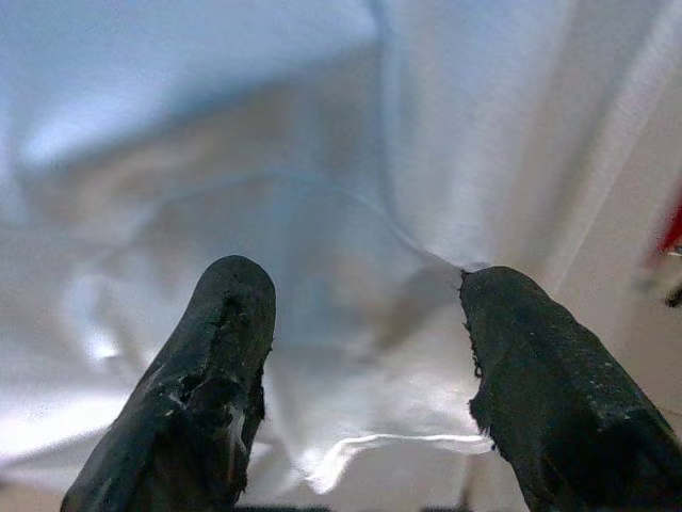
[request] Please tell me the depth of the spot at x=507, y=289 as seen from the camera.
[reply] Looks like 8.8 centimeters.
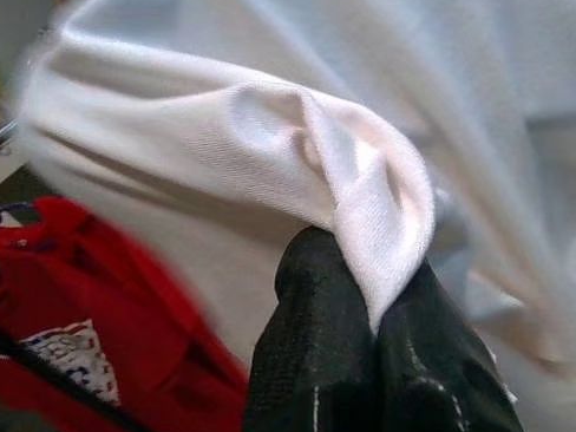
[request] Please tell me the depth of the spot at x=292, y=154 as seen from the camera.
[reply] Looks like 8.6 centimeters.
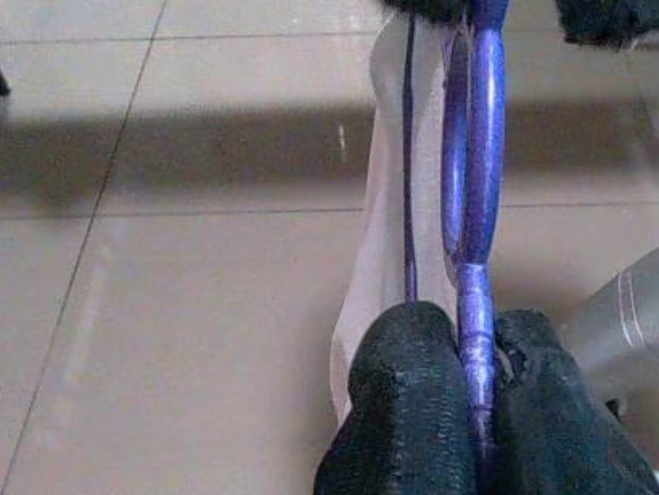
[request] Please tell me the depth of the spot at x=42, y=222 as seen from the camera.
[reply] Looks like 124.2 centimeters.
